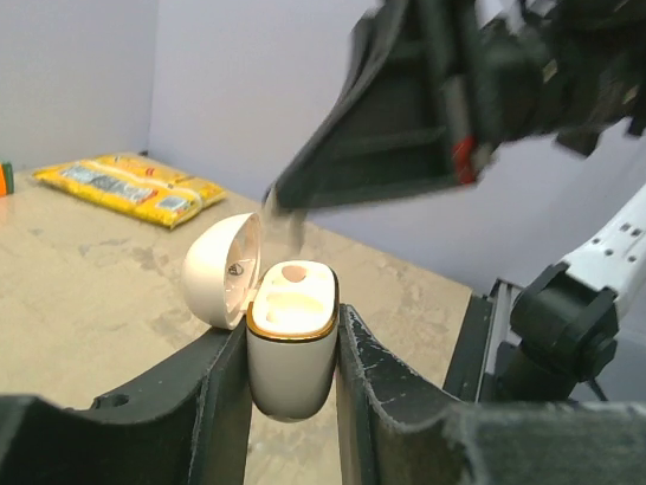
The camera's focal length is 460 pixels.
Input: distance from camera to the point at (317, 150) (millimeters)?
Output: Approx. 205 millimeters.
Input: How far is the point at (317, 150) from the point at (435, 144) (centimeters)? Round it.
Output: Approx. 5 centimeters.
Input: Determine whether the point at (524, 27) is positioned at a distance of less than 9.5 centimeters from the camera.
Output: No.
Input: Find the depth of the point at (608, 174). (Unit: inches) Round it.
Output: Approx. 25 inches.
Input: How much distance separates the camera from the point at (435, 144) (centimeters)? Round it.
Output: Approx. 21 centimeters.
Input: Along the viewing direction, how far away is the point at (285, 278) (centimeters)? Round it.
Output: Approx. 13 centimeters.
